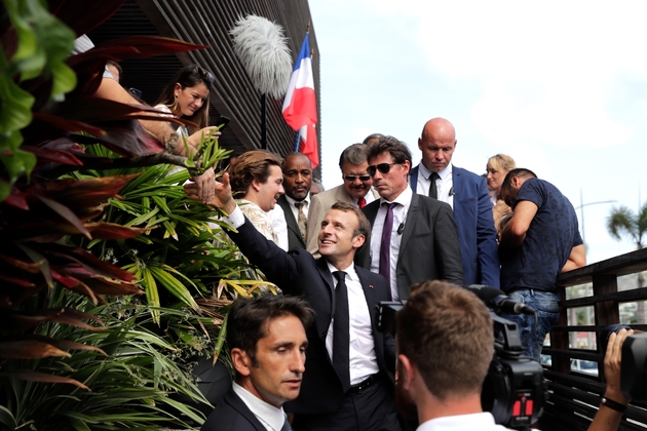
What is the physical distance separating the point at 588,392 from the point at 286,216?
8.37 feet

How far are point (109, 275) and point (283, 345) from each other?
5.21 ft

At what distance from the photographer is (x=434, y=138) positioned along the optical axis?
16.7 feet

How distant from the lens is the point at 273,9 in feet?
55.0

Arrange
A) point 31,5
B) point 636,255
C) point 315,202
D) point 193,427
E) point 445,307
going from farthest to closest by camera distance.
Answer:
point 315,202 > point 636,255 > point 193,427 > point 445,307 > point 31,5

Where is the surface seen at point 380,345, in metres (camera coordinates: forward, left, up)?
(3.91, -0.30, -0.69)

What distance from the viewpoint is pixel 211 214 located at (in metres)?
3.23

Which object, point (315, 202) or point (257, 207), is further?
point (315, 202)

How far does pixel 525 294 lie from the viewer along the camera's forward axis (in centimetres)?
492

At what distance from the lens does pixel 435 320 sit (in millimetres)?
1789

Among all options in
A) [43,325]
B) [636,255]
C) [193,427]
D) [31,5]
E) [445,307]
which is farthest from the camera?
[636,255]

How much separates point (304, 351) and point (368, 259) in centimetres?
121

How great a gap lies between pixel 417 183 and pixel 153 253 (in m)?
2.52

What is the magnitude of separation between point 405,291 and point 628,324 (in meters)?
1.72

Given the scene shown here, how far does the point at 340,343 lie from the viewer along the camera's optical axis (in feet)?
12.4

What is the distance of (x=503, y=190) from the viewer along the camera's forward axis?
555 centimetres

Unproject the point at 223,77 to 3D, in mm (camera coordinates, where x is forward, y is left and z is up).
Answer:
(10070, 1381, 1905)

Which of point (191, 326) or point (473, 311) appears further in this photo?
point (191, 326)

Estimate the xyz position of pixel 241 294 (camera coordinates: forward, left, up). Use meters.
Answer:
(3.47, 0.39, -0.37)

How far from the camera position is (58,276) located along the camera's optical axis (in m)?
1.42

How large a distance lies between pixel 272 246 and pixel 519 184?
2429mm

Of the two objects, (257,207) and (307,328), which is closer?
(307,328)

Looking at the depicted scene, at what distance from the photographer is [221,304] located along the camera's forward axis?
3361 millimetres
